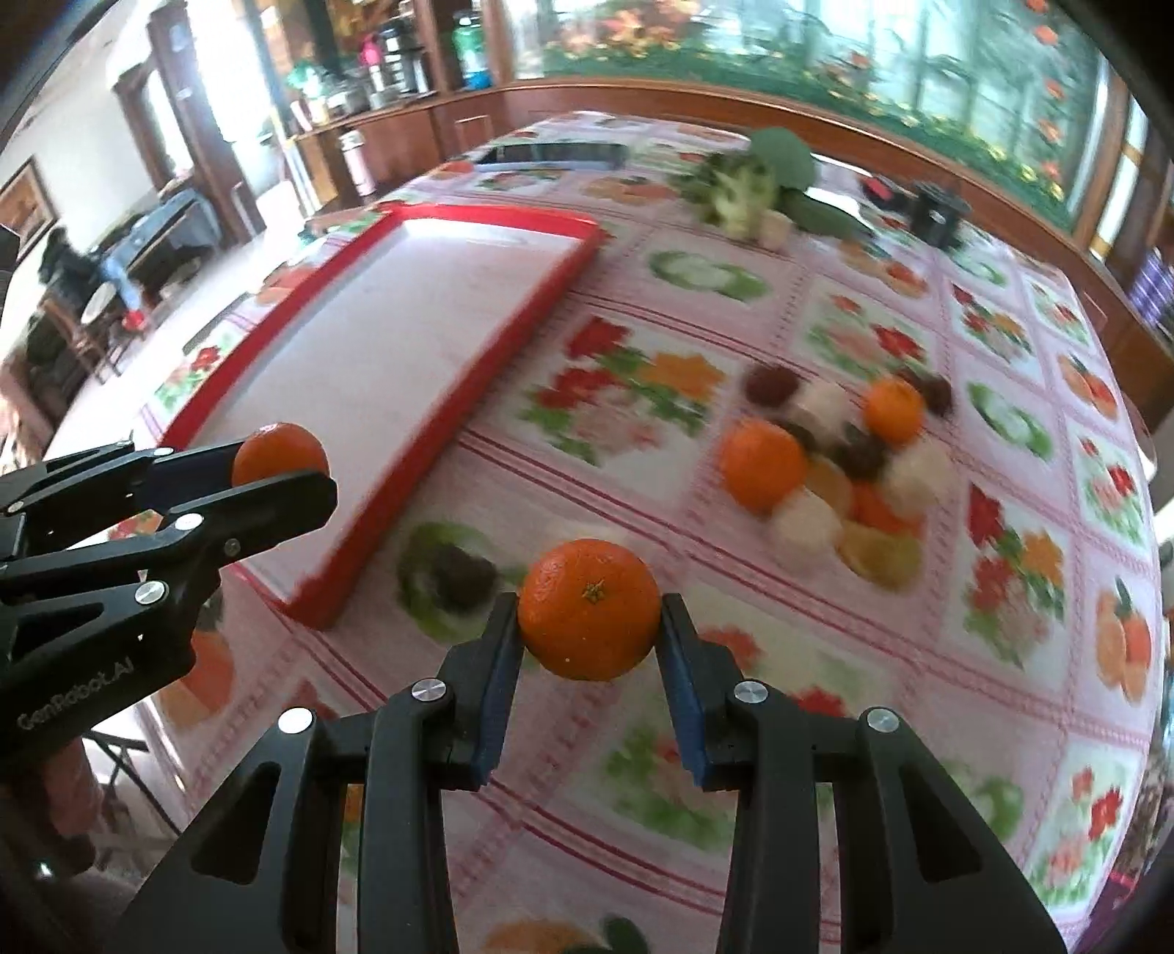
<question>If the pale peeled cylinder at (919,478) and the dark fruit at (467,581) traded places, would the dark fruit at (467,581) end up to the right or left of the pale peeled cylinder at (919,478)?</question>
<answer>right</answer>
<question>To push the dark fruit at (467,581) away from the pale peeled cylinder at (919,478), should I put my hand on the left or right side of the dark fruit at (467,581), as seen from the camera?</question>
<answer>right</answer>
